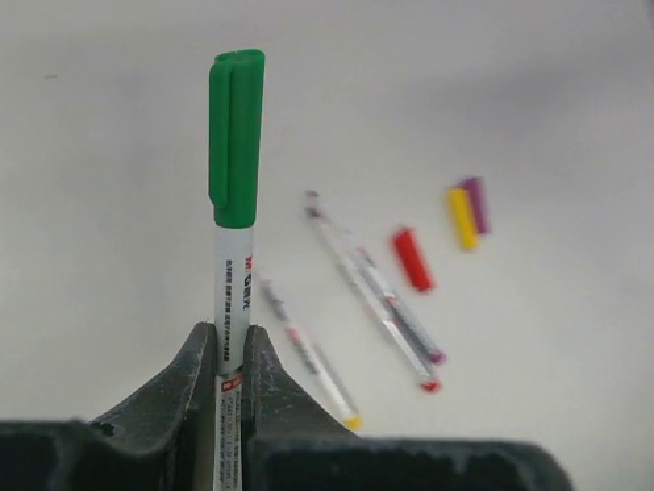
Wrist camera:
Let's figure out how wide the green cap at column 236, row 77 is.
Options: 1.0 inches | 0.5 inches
0.5 inches

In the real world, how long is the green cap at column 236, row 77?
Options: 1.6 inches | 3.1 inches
1.6 inches

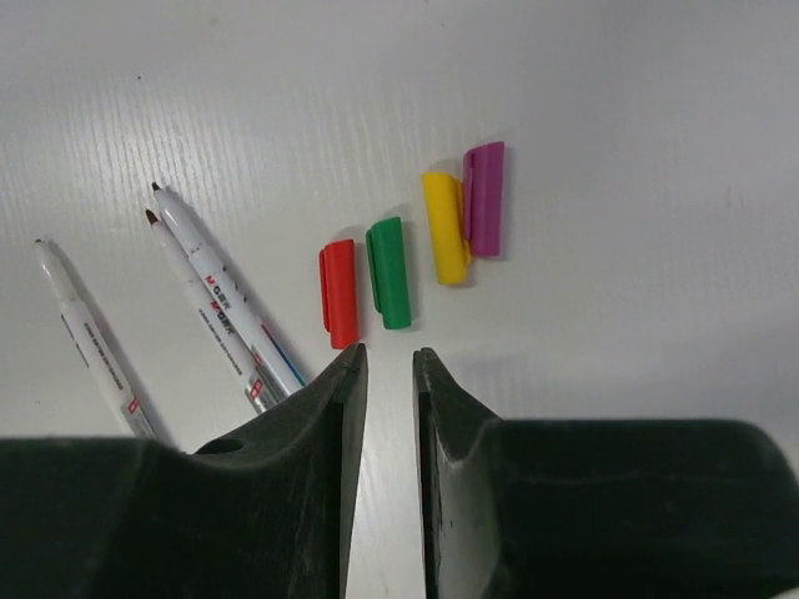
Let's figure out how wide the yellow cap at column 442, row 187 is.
0.5 inches

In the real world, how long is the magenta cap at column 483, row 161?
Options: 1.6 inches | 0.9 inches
1.6 inches

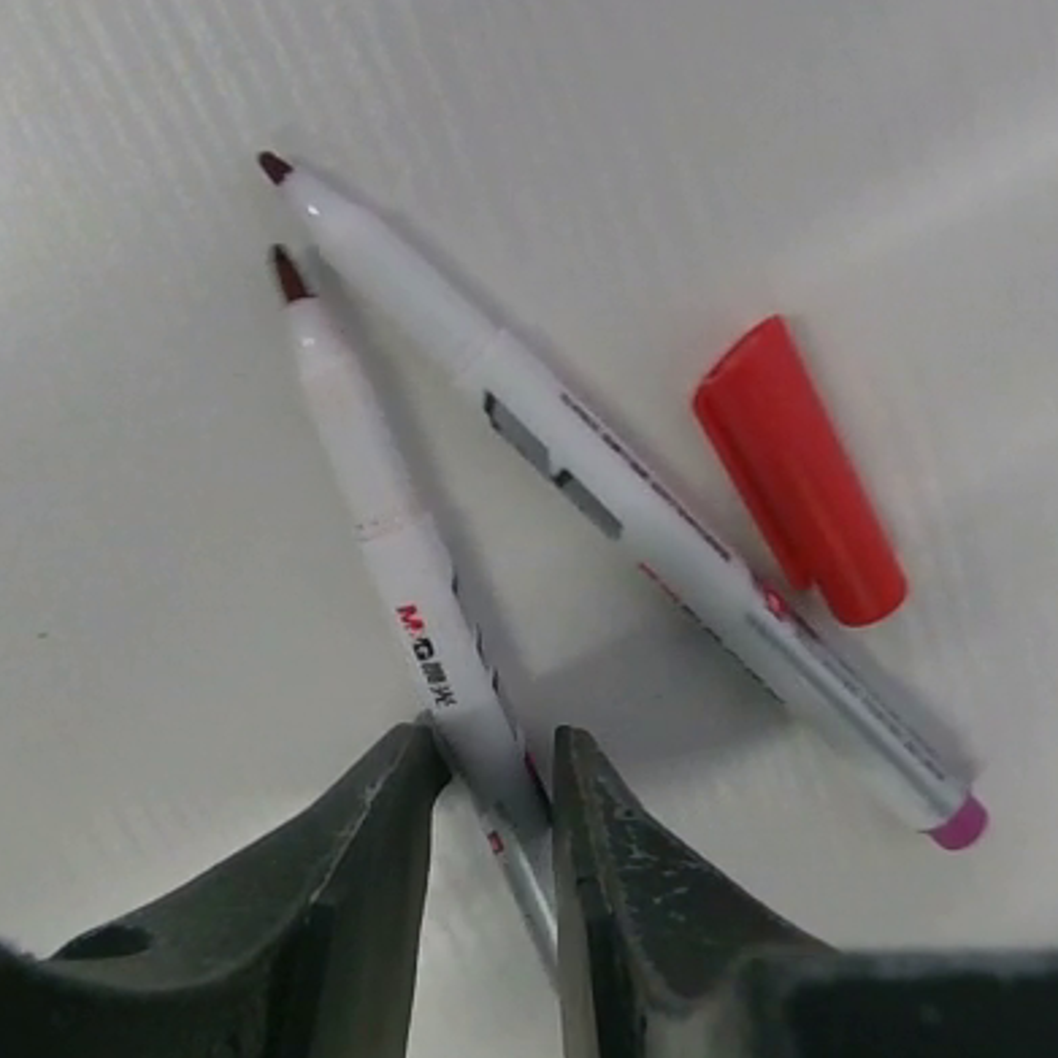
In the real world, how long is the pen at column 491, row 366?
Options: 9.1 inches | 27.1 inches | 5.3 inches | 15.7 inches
5.3 inches

